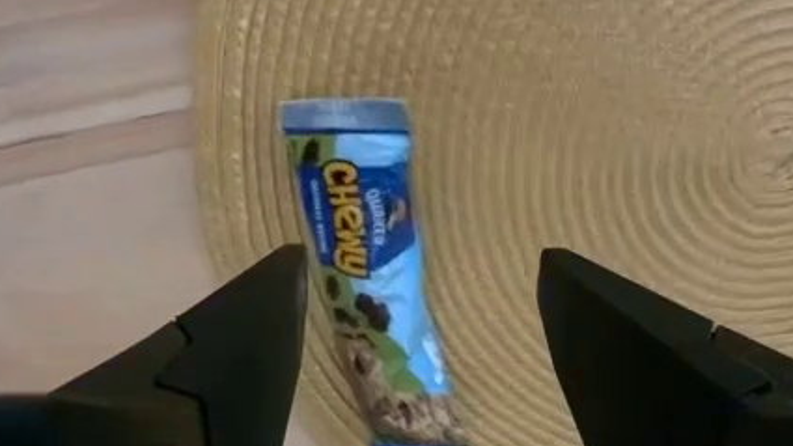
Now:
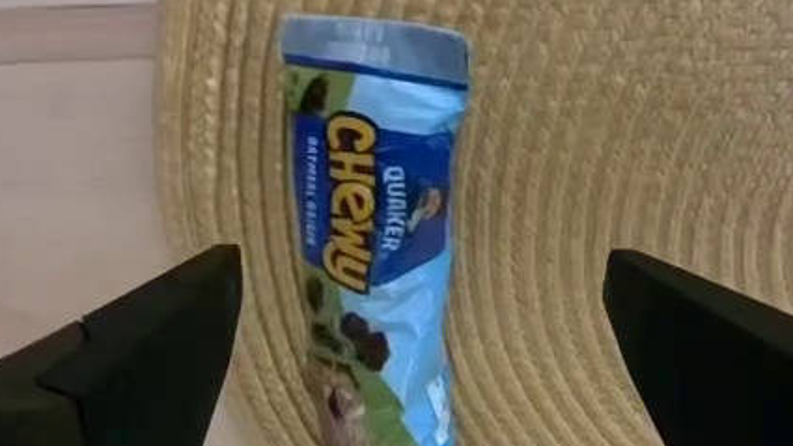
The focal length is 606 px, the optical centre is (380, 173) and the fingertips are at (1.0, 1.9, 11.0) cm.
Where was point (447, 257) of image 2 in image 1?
[418, 244]
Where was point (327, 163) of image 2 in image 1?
[327, 195]
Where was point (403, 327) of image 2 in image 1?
[398, 297]
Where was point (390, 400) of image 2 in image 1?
[398, 352]
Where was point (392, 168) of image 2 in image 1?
[371, 191]
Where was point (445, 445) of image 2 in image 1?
[442, 383]
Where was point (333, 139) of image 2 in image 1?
[328, 179]
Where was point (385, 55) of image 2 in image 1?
[352, 119]
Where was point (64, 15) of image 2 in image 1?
[124, 127]
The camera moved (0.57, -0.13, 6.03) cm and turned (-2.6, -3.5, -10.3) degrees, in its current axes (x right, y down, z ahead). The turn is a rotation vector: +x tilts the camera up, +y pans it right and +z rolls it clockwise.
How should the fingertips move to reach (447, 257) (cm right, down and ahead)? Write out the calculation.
In image 1: (418, 244)
Lens distortion: small
With the camera's turn undone = (418, 244) rotated by (2.6, 3.5, 10.3) degrees = (444, 226)
Disparity in y = 226 - 257 = -31 px
Pixels from centre = 226 - 173 = 53 px
Depth = (focal length * move down - pixels from centre * move ahead) / disparity = (606 * (-0.13) - 53 * 6.03) / (-31) = (-78.78 - 319.59) / (-31) = -398.37 / (-31) = 12.9 cm
Right of the camera = (x - centre x) * depth / focal length = (447 - 380) * 12.9 / 606 = 1.4 cm
Down from the camera = (y - centre y) * depth / focal length = (257 - 173) * 12.9 / 606 = 1.8 cm
Offset = (right, down, depth) - fingertips = (1.4, 1.8, 12.9) - (1.0, 1.9, 11.0) = (0.4, -0.1, 1.9) cm
Between the fingers? no
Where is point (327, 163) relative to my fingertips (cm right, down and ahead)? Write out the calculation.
In image 1: (327, 195)
Lens distortion: small
With the camera's turn undone = (327, 195) rotated by (2.6, 3.5, 10.3) degrees = (363, 161)
Disparity in x = 363 - 327 = 36 px
Pixels from centre = 363 - 380 = -17 px
Depth = (focal length * move right - pixels from centre * move ahead) / disparity = (606 * 0.57 - (-17) * 6.03) / 36 = (345.42 - (-102.51)) / 36 = 447.93 / 36 = 12.4 cm
Right of the camera = (x - centre x) * depth / focal length = (327 - 380) * 12.4 / 606 = -1.1 cm
Down from the camera = (y - centre y) * depth / focal length = (163 - 173) * 12.4 / 606 = -0.2 cm
Offset = (right, down, depth) - fingertips = (-1.1, -0.2, 12.4) - (1.0, 1.9, 11.0) = (-2.1, -2.1, 1.4) cm
Between the fingers? no
